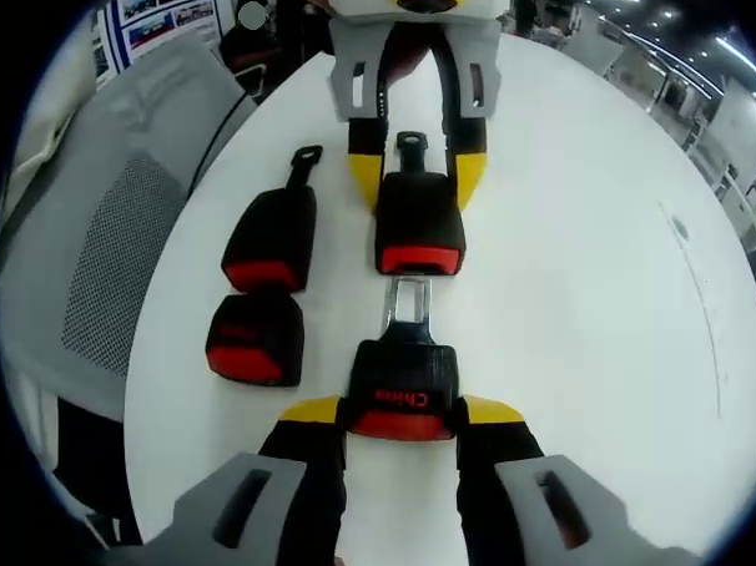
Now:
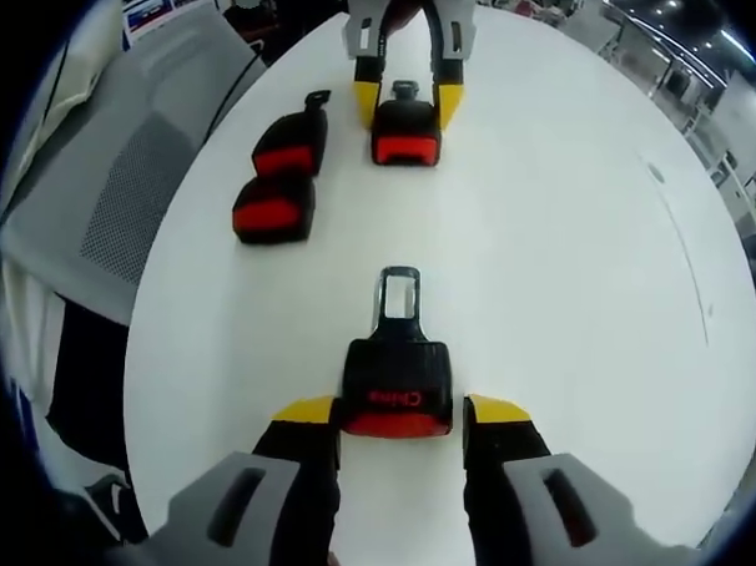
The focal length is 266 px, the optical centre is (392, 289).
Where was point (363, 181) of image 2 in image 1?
[364, 295]
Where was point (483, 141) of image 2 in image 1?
[510, 220]
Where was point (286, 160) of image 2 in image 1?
[263, 275]
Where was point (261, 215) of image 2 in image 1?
[237, 363]
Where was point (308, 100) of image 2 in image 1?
[295, 161]
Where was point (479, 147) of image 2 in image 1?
[506, 231]
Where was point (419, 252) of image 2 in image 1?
hidden
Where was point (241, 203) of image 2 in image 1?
[213, 342]
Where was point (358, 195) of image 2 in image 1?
[358, 318]
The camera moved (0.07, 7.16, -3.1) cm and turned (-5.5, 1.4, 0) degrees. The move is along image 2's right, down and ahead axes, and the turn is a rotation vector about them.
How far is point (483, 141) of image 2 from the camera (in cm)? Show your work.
Same point in image 1: (510, 220)
Lens distortion: too large to triangulate
Depth by eye: about 22.1 cm
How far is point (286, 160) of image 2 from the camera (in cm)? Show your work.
Same point in image 1: (263, 275)
Lens distortion: too large to triangulate
Depth by eye: about 16.2 cm
